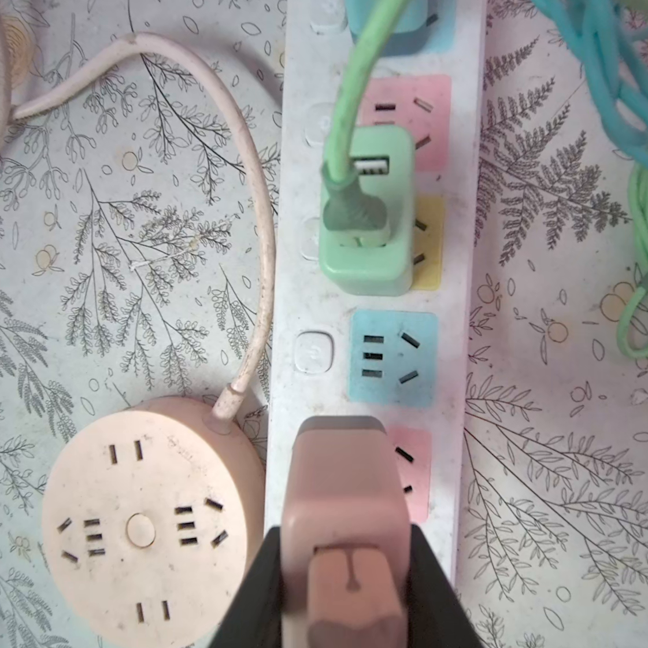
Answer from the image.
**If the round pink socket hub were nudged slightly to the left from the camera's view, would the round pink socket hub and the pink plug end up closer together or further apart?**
Further apart

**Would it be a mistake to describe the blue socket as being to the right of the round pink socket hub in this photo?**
No

